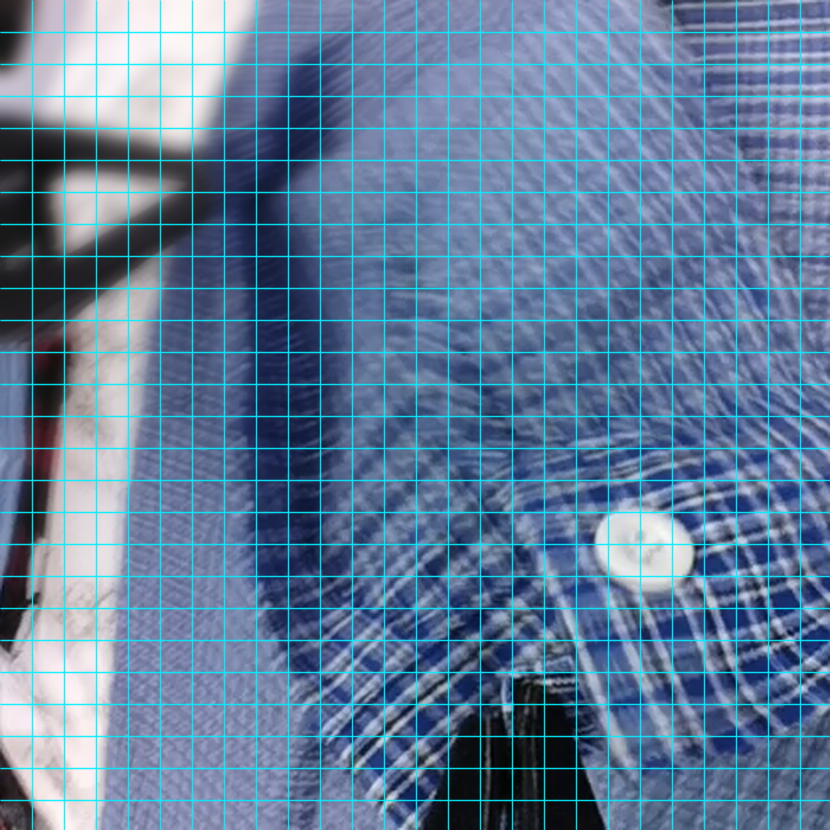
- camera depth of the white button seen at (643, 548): 11.8 cm
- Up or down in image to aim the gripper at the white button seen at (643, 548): up
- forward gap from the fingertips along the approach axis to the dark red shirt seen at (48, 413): 25.0 cm
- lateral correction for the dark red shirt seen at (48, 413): left 25.9 cm
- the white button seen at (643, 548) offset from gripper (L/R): right 2.8 cm
